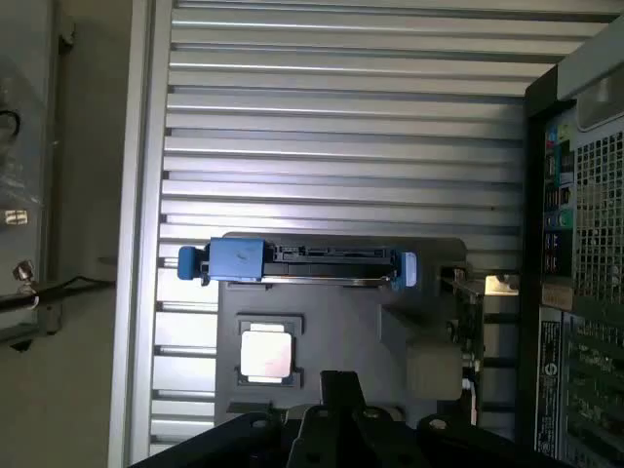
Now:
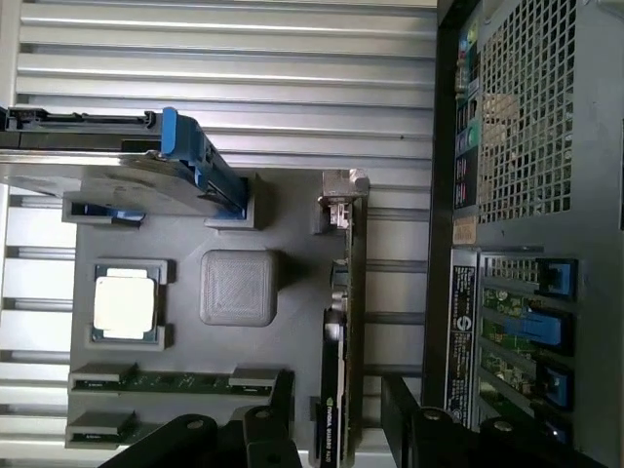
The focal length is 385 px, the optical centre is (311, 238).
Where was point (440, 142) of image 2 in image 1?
[530, 217]
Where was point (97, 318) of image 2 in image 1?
[243, 366]
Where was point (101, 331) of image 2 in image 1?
[246, 376]
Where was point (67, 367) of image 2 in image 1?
[212, 404]
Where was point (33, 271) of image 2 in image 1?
[178, 323]
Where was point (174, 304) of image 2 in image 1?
[304, 352]
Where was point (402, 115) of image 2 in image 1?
[493, 190]
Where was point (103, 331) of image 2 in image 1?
[248, 376]
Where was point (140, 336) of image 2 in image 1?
[279, 381]
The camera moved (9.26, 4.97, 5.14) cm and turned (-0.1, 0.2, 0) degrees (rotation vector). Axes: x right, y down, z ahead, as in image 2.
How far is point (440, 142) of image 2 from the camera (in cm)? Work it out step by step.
In image 1: (530, 217)
Lens distortion: small
With the camera's turn undone = (530, 217) rotated by (0.1, -0.2, 0) degrees = (528, 216)
Disparity in x = 528 - 440 = 88 px
Pixels from centre = 528 - 311 = 217 px
Depth = (focal length * move right - pixels from centre * move ahead) / disparity = (385 * 9.26 - 217 * 5.14) / 88 = (3565.1 - 1115.38) / 88 = 2449.72 / 88 = 27.8 cm
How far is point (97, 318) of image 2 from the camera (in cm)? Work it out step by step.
In image 1: (243, 366)
Lens distortion: small
With the camera's turn undone = (243, 366) rotated by (0.1, -0.2, 0) degrees = (242, 365)
Disparity in x = 242 - 97 = 145 px
Pixels from centre = 242 - 311 = -69 px
Depth = (focal length * move right - pixels from centre * move ahead) / disparity = (385 * 9.26 - (-69) * 5.14) / 145 = (3565.1 - (-354.66)) / 145 = 3919.76 / 145 = 27.0 cm
